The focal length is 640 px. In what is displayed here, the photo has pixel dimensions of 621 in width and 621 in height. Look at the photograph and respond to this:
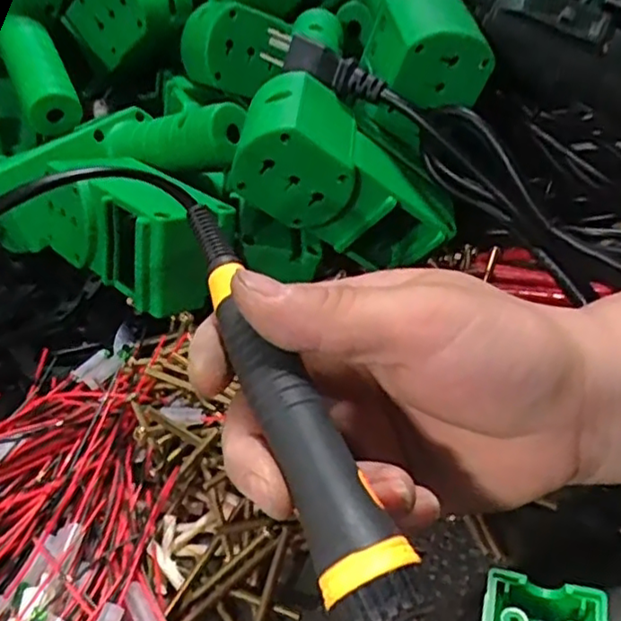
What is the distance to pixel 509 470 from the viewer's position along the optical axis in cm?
19.5

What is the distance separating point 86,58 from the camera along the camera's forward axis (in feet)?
1.515

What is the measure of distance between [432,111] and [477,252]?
9.9cm

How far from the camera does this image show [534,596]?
0.192 meters

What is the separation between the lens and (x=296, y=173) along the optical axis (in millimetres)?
305

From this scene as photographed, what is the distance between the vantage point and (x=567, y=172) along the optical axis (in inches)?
15.52

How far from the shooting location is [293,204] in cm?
31.8

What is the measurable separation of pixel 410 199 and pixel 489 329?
0.514 ft

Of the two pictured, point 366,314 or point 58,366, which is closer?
point 366,314

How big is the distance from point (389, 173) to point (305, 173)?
4.4 cm

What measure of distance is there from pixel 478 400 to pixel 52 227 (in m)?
0.264

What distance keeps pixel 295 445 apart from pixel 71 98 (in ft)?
1.035

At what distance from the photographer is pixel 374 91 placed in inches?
12.46

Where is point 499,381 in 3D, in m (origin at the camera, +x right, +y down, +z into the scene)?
(0.051, 0.019, 0.175)

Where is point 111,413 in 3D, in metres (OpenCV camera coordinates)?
(-0.084, 0.044, 0.274)

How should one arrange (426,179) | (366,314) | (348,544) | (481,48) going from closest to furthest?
(348,544)
(366,314)
(481,48)
(426,179)

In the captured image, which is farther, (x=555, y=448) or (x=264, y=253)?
(x=264, y=253)

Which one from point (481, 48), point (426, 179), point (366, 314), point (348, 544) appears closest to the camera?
point (348, 544)

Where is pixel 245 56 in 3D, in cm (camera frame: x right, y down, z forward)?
(-4.0, -15.5, 39.3)

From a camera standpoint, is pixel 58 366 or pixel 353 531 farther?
pixel 58 366

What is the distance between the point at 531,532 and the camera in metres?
0.228

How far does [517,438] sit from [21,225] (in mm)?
300

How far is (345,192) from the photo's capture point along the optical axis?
30.9 cm
